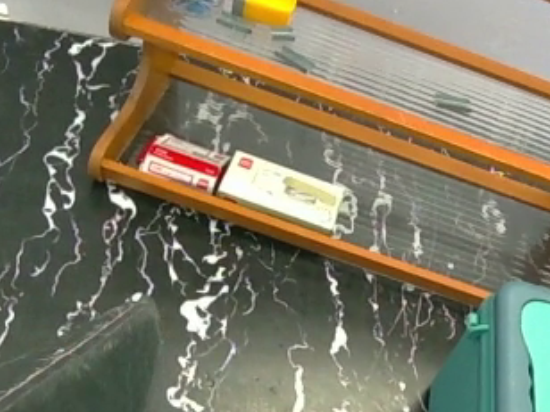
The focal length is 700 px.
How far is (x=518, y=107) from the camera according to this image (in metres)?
0.632

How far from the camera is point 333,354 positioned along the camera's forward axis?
0.604 meters

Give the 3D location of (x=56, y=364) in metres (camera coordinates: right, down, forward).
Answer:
(-0.033, 0.024, 0.110)

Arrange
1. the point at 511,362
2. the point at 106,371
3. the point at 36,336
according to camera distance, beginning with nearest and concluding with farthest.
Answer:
the point at 106,371
the point at 511,362
the point at 36,336

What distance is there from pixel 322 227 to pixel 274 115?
0.600 feet

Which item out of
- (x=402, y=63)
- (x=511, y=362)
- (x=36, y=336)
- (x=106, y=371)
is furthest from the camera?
(x=402, y=63)

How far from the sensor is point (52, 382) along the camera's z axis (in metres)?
0.106

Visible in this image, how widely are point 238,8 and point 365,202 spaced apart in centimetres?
23.4

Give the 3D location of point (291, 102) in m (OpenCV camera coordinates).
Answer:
(0.020, -0.112, 0.769)

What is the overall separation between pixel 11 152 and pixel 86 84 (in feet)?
0.392

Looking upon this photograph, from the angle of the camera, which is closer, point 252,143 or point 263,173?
point 263,173

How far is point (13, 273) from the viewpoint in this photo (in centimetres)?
60.5

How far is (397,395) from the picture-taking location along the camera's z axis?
58.7 centimetres

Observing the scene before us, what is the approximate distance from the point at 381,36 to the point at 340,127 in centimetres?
13.1

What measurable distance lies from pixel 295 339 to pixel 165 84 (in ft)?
1.050

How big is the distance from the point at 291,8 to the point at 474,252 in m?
0.305

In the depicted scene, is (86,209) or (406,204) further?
(406,204)

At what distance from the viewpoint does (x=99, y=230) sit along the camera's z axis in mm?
649

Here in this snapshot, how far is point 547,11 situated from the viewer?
803mm

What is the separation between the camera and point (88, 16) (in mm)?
822

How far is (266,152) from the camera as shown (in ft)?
2.461

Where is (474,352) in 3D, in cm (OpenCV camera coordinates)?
(14.3, 10.5, 48.7)

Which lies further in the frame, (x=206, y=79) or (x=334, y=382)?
(x=206, y=79)
